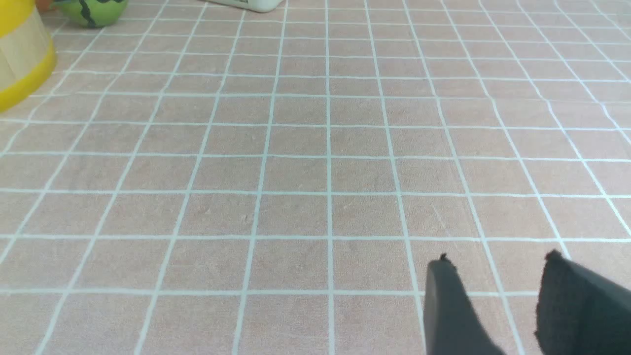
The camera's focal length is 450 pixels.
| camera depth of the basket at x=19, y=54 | 38.2 cm |
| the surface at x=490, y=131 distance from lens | 36.7 cm |
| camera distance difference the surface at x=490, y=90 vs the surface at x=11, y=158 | 7.2 cm |
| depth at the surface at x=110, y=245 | 28.1 cm |
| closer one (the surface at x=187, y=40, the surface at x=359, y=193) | the surface at x=359, y=193 |
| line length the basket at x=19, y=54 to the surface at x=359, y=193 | 31.6 cm |
